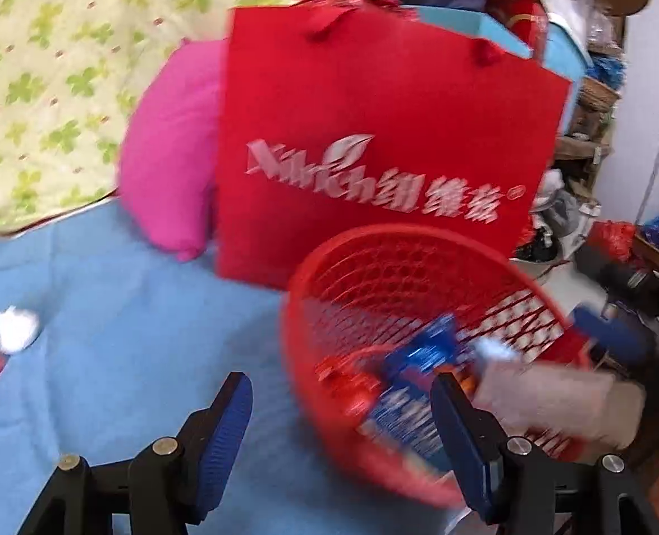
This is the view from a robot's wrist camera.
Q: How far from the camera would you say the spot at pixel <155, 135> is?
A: 44.4 centimeters
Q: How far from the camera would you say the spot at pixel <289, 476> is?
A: 23.8 centimeters
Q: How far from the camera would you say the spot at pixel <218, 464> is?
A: 7.6 centimeters
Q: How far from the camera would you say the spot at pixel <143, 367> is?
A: 30.4 centimeters
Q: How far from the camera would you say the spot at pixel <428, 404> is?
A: 20.4 centimeters
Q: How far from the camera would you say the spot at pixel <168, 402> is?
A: 27.6 centimeters
